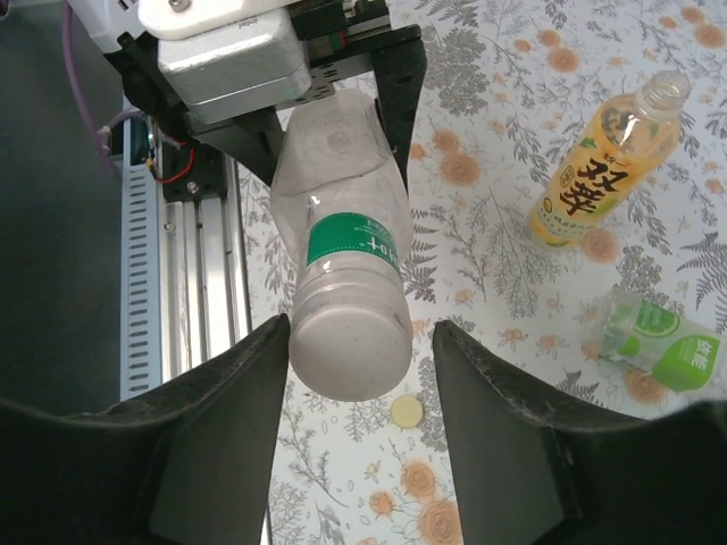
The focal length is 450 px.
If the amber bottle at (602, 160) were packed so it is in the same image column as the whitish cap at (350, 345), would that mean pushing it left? yes
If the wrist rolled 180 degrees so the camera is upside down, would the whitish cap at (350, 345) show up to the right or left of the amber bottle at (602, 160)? right
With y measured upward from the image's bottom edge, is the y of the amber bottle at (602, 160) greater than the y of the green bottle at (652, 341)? yes
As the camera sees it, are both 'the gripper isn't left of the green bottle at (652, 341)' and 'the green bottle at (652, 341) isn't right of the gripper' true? no
